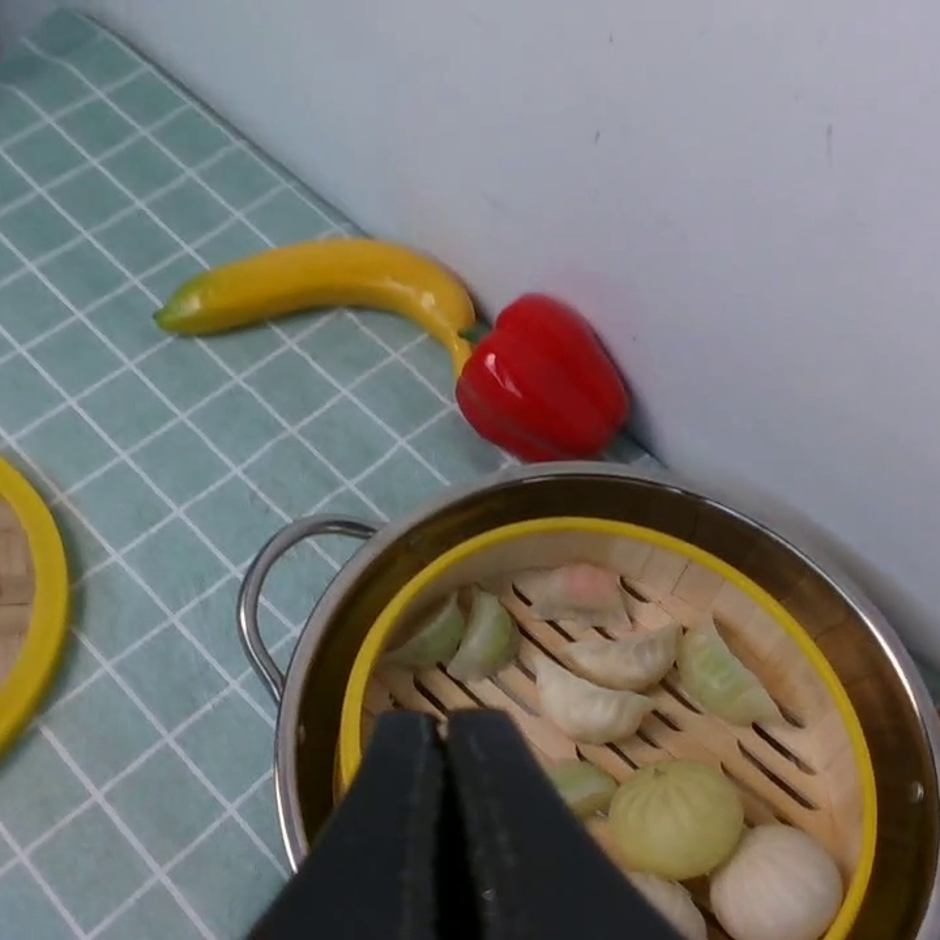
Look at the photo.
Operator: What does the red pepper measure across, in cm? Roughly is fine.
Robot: 8 cm
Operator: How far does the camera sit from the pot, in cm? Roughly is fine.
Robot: 54 cm
